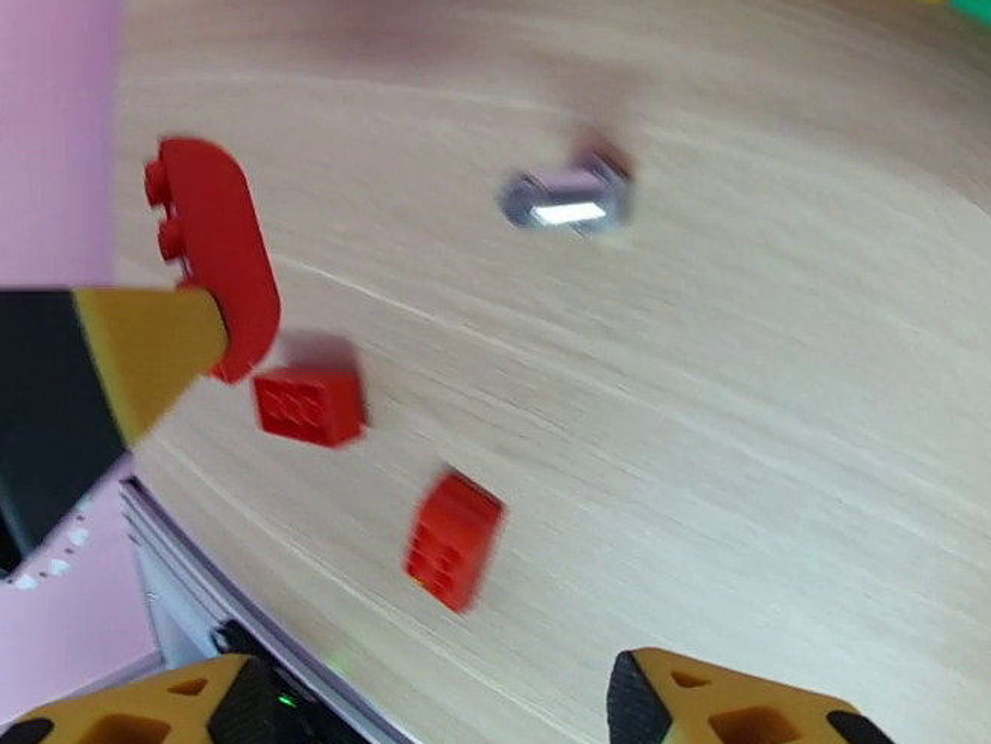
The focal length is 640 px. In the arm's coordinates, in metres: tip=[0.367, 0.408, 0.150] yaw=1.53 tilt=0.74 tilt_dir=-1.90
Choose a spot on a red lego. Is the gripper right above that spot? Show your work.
Red lego: pixel (457, 521)
Where the gripper would land: (724, 429)
Gap right in the image ≈ -0.101 m
Gap up in the image ≈ -0.061 m
Image right, in the arm's axes = (cos(yaw), sin(yaw)) = (cos(1.53), sin(1.53)) = (0.041, 0.999)
Image up, in the arm's axes = (-sin(yaw), cos(yaw)) = (-0.999, 0.041)
Move = gap right · image right + gap up · image up = -0.101 · (0.041, 0.999) + (-0.061) · (-0.999, 0.041) = (0.057, -0.103) m
New position = tip + move = (0.367, 0.408) + (0.057, -0.103) = (0.424, 0.305) m
Distance to move = √(0.057² + (-0.103)²) = 0.118 m
Lined up (within 0.02 m)? 0.118 ≥ 0.02, so no
